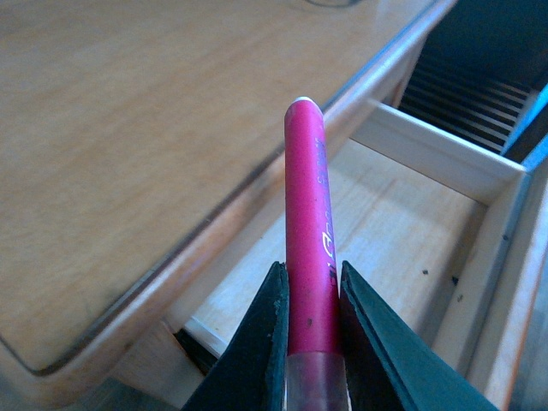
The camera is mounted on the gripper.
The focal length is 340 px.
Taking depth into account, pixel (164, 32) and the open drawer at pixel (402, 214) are 32 centimeters apart.
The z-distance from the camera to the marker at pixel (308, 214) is 11 centimeters.
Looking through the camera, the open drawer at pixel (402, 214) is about 42 centimeters away.
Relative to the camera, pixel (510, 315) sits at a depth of 24 centimeters.
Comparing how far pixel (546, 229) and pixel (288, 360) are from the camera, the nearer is pixel (288, 360).
